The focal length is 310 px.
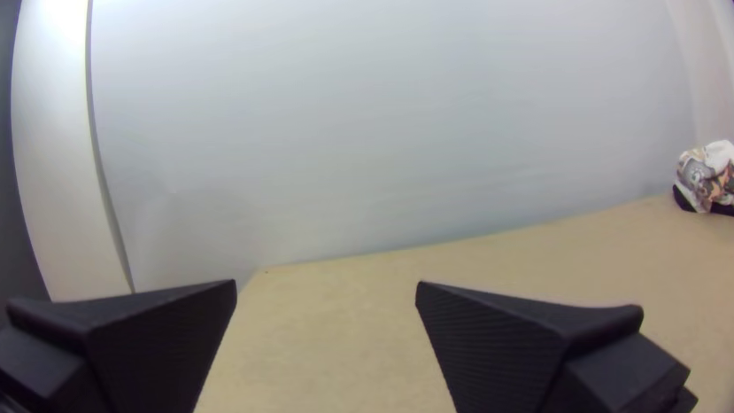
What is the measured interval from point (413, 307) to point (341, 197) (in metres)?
0.293

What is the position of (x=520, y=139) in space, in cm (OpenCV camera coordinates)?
(31.6, -13.5, 55.9)

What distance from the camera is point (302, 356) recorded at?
0.258 m

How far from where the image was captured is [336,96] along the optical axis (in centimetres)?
52.0

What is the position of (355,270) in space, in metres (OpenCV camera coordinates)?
(-0.015, 0.090, 0.423)

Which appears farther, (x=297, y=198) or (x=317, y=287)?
(x=297, y=198)

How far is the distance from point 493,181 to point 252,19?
0.562 meters

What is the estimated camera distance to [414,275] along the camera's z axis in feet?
1.268

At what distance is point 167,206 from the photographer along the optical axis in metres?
0.548

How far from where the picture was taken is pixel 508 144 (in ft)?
1.838

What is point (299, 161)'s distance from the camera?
0.544 meters

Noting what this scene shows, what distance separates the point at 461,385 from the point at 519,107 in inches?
23.72

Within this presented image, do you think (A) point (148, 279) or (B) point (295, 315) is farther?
(A) point (148, 279)

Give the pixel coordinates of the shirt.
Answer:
(723,170)

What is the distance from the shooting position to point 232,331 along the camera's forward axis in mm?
302

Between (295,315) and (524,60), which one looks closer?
(295,315)

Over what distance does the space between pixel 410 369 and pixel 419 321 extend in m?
0.068

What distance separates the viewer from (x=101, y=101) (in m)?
0.478
